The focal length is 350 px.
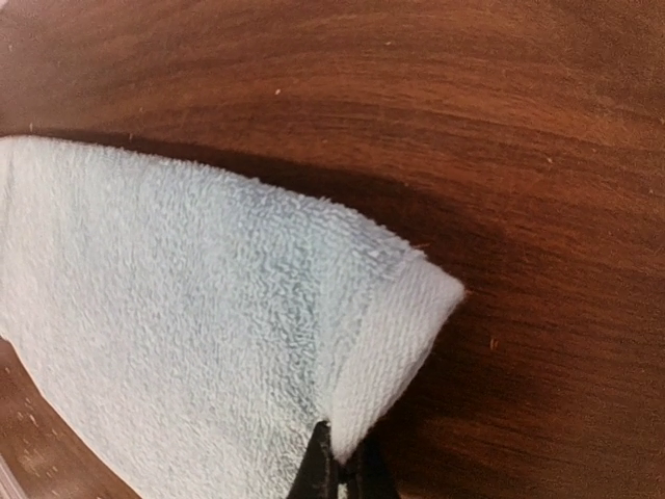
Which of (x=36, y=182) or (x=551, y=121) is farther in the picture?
(x=36, y=182)

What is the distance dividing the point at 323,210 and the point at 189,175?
52 mm

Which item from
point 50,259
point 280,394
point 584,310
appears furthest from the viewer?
point 50,259

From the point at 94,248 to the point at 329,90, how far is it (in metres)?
0.119

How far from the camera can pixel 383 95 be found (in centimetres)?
9.4

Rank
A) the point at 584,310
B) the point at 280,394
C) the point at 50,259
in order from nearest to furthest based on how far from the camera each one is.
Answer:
the point at 584,310, the point at 280,394, the point at 50,259

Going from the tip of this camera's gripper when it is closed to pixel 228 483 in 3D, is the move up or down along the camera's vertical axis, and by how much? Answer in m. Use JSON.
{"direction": "down", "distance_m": 0.031}

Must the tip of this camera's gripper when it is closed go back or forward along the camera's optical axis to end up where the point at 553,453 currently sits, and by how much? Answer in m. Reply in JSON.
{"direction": "back", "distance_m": 0.018}

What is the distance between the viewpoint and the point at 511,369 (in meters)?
0.081

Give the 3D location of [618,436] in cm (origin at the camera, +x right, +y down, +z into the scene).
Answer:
(8.0, 5.4, 6.8)

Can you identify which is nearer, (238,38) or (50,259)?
(238,38)

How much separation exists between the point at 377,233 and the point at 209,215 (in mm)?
53

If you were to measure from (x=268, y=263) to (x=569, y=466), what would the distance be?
4.20 inches

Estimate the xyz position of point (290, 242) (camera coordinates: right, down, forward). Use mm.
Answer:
(-13, -1, 94)

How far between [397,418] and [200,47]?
0.152 m

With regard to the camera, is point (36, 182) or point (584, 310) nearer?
point (584, 310)

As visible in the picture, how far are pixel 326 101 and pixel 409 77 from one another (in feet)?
0.085

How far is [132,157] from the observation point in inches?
4.99

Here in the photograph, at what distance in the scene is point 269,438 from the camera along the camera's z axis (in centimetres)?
9.7

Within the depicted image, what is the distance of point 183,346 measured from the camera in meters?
0.110

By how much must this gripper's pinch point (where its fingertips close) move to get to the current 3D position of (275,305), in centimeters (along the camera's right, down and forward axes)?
(-1.9, -3.9, 0.4)

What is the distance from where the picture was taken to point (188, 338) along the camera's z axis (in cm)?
10.9

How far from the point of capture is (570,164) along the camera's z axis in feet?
0.250

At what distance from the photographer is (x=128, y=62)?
13.9 cm

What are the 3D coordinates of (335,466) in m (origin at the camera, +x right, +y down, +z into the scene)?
(-0.001, 0.051, 0.072)

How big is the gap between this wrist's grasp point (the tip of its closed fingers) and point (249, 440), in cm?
3.2

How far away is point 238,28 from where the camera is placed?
114 mm
